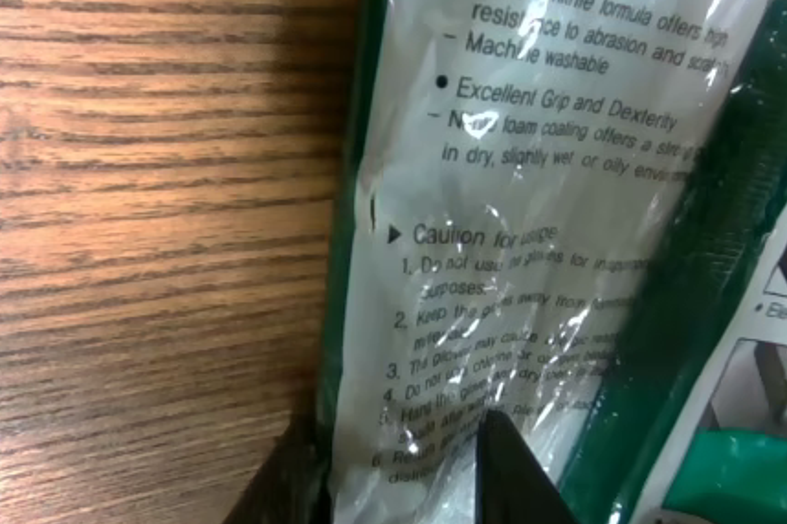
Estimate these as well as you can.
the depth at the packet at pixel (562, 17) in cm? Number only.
7.4
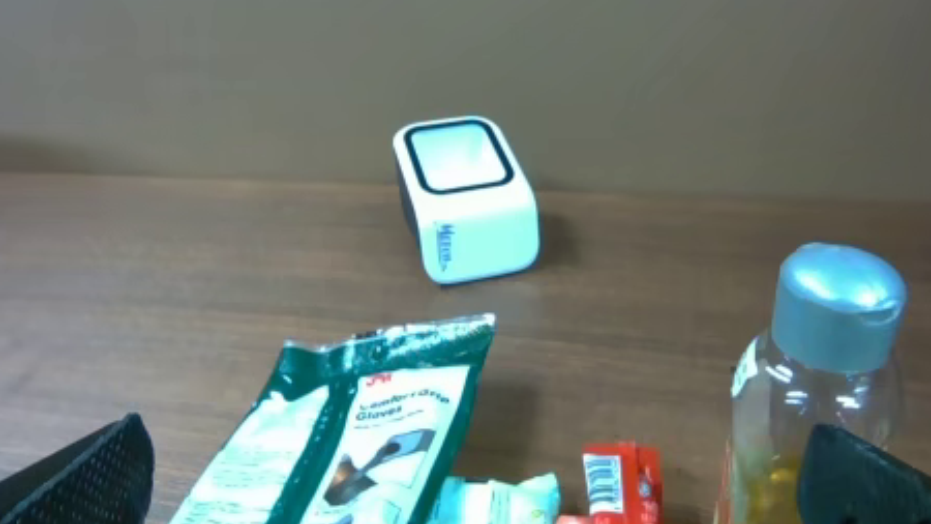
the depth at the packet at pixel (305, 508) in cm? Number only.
29.2
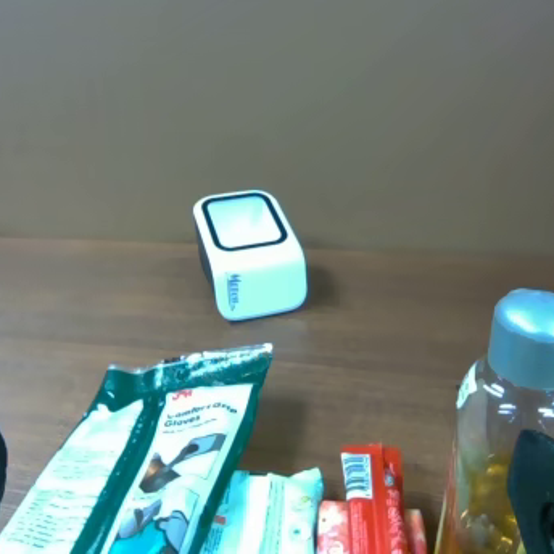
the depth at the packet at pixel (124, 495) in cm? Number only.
29.2
